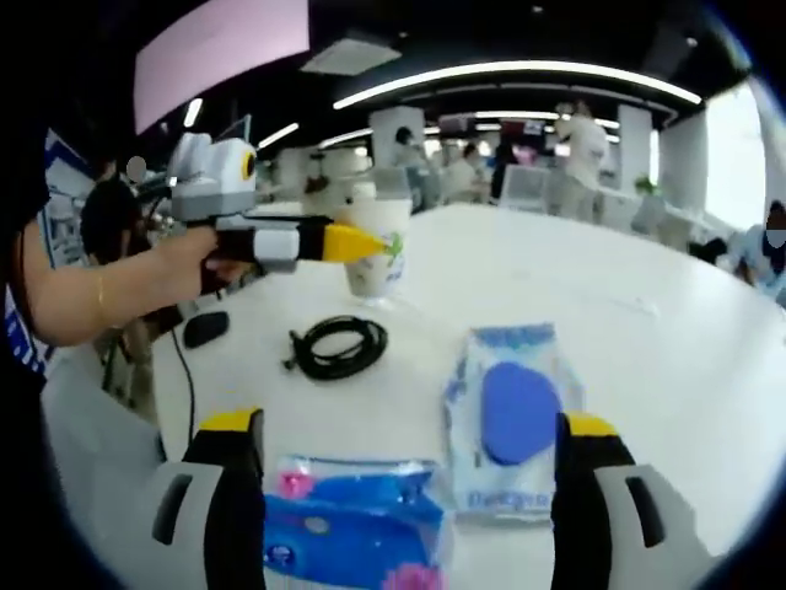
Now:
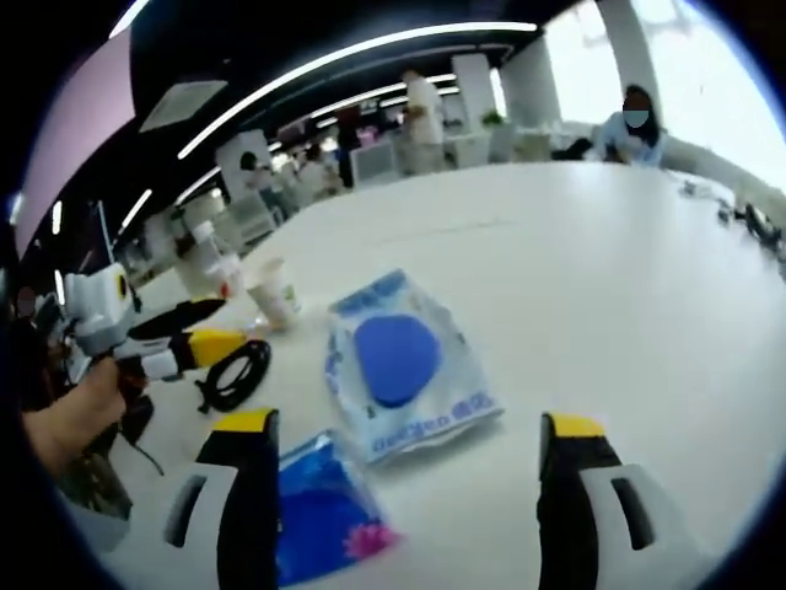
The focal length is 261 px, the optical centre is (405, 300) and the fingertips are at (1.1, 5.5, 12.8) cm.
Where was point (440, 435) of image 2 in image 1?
[536, 514]
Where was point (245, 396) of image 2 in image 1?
[342, 375]
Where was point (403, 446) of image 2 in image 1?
[499, 511]
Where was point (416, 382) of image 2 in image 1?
[531, 450]
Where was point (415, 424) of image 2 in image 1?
[516, 493]
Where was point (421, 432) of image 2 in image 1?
[520, 504]
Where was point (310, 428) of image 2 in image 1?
[406, 447]
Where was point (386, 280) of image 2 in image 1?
[534, 329]
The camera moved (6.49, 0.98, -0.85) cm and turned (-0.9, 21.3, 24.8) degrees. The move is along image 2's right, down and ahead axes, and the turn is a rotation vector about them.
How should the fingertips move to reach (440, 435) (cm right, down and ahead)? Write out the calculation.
In image 1: (536, 514)
Lens distortion: too large to triangulate
Depth ≈ 15.4 cm
Right of the camera ≈ 2.3 cm
Down from the camera ≈ 8.9 cm
From the fingertips = (right, down, depth) − fingertips = (2.3, 8.9, 15.4) − (1.1, 5.5, 12.8) = (1.2, 3.4, 2.6) cm
Between the fingers? no
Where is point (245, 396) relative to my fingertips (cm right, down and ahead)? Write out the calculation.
In image 1: (342, 375)
Lens distortion: too large to triangulate
Depth ≈ 23.7 cm
Right of the camera ≈ -18.0 cm
Down from the camera ≈ 10.8 cm
From the fingertips = (right, down, depth) − fingertips = (-18.0, 10.8, 23.7) − (1.1, 5.5, 12.8) = (-19.1, 5.3, 10.9) cm
Between the fingers? no
